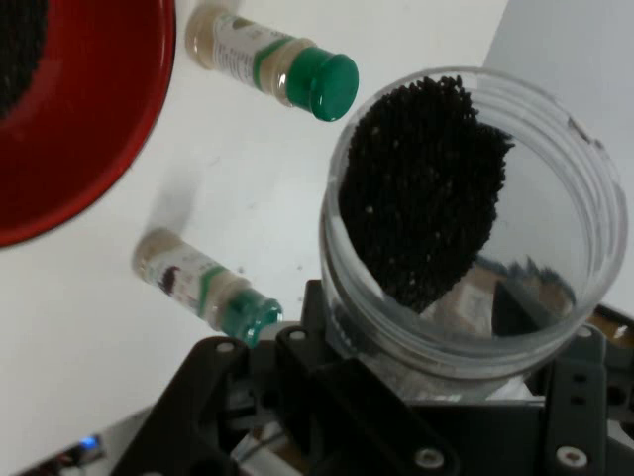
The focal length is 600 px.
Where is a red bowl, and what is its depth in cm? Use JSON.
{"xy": [82, 121], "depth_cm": 28.4}
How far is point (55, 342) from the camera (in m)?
0.381
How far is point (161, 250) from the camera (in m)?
0.399
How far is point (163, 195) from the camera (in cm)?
40.3
